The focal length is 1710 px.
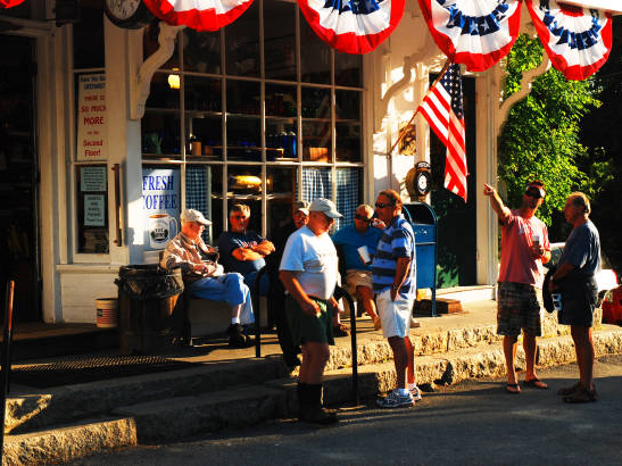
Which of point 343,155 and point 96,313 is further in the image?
point 343,155

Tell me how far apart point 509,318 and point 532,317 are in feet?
0.70

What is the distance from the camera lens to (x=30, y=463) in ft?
37.5

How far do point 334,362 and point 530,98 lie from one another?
38.0ft

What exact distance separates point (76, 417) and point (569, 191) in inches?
658

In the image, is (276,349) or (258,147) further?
(258,147)

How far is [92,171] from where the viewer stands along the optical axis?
17363mm

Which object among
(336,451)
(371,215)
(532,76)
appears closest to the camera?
(336,451)

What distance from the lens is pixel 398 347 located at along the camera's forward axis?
48.1 ft

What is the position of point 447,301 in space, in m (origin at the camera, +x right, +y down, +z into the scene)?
(1.68, 0.85, 21.10)

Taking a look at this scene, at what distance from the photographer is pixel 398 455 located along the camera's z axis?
1203cm

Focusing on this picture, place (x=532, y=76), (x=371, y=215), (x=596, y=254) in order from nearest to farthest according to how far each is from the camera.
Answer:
1. (x=596, y=254)
2. (x=371, y=215)
3. (x=532, y=76)

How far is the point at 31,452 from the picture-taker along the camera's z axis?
11429 mm

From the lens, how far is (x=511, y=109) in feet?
83.9

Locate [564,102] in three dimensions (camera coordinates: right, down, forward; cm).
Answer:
(409, -210, 2755)

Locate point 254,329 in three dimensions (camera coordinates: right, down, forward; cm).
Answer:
(-61, 103, 1829)

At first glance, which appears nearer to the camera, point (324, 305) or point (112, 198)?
point (324, 305)

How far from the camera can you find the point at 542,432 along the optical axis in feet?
43.7

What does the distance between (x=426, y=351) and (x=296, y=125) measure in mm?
3785

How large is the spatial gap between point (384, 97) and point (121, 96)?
521cm

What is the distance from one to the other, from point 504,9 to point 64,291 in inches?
224

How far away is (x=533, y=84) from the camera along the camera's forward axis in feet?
89.1

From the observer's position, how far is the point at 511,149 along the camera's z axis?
85.4 feet
